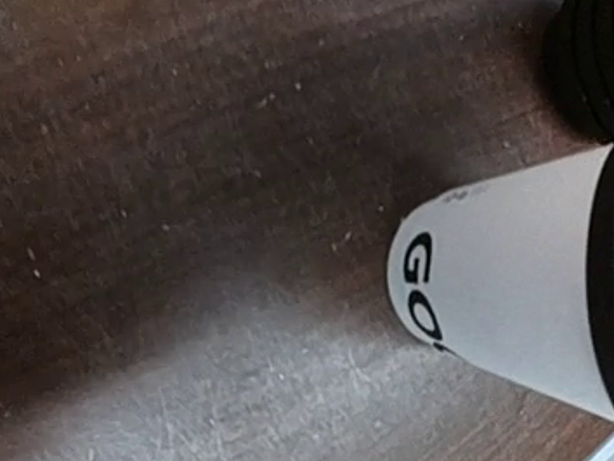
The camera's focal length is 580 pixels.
**Question:** How much further from the camera does the spot at x=552, y=14 appear to be than the spot at x=124, y=219? Use mm. No need to be exact. Don't use digits.
**Answer:** Eighty-one millimetres

**Question:** The spot at x=59, y=139 vs the spot at x=443, y=170: is the first one farther from the camera?
**Answer:** No

**Question:** Need depth of the spot at x=484, y=132 from the camera. Use mm. No need to be exact. Don't use digits.
**Answer:** Two hundred thirty-eight millimetres

**Question:** How much distance separates the camera from the spot at x=262, y=0? Use mm. No need to be exact. Don't use digits.
**Answer:** Two hundred millimetres

